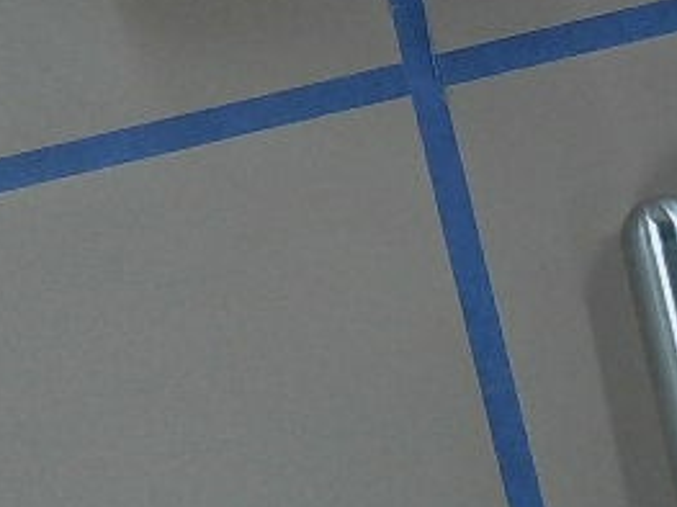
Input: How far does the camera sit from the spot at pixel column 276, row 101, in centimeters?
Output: Around 34.8 centimeters
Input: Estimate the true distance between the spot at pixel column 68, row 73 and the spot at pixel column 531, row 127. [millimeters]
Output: Around 135 millimeters
